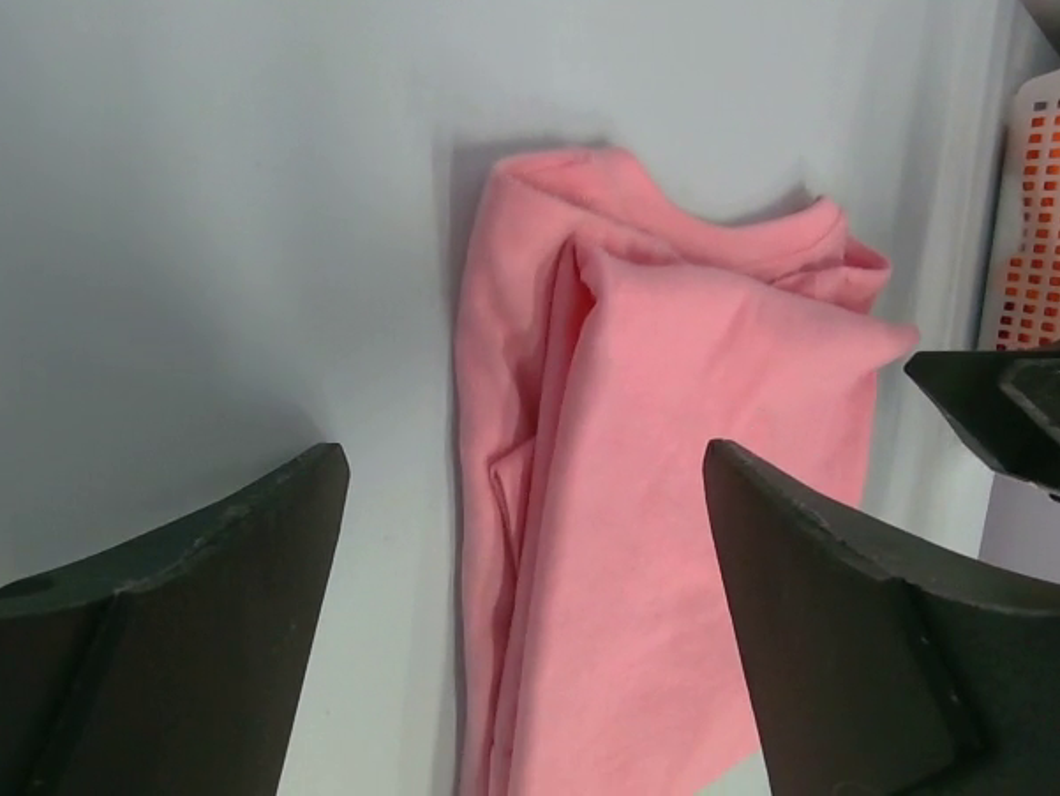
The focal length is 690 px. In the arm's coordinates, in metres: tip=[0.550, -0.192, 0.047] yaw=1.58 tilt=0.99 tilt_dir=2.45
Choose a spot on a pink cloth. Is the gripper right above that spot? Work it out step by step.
Pink cloth: pixel (632, 332)
Going straight down, the gripper lands at: (443, 427)
Offset right in the image ≈ 0.045 m
Offset up in the image ≈ 0.022 m
Image right, in the arm's axes = (cos(yaw), sin(yaw)) = (cos(1.58), sin(1.58)) = (-0.009, 1.000)
Image up, in the arm's axes = (-sin(yaw), cos(yaw)) = (-1.000, -0.009)
Move = offset right × image right + offset up × image up = 0.045 × (-0.009, 1.000) + 0.022 × (-1.000, -0.009) = (-0.022, 0.045) m
New position = tip + move = (0.550, -0.192) + (-0.022, 0.045) = (0.528, -0.147) m
Length of the move = √((-0.022)² + 0.045²) = 0.050 m
Lined up (within 0.02 m)? 0.050 ≥ 0.02, so no
